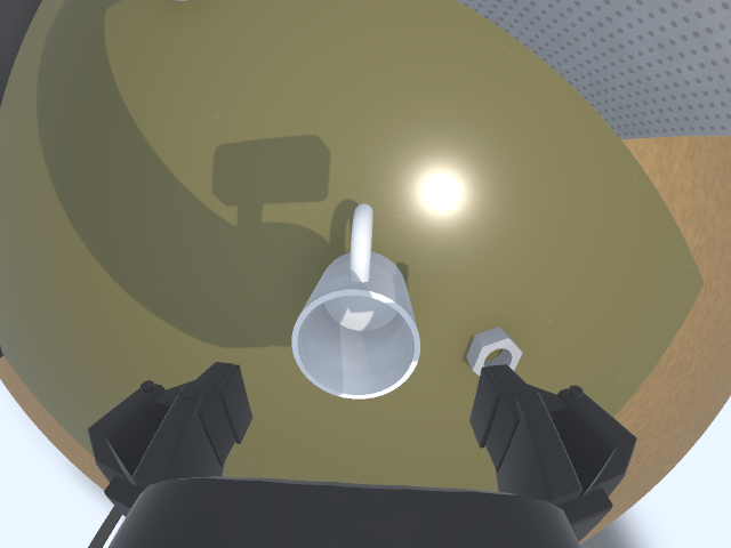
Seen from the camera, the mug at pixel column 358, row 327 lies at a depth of 227 mm.
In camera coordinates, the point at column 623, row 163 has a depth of 179 mm.
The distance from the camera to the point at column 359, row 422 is 263 mm.
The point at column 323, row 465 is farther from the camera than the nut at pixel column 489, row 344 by 77 mm.
